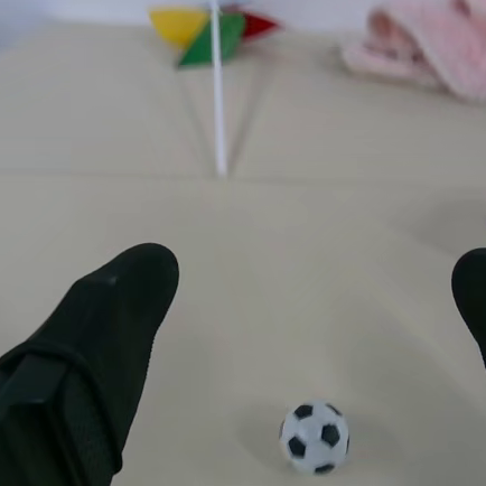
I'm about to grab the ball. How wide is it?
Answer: about 2.4 cm
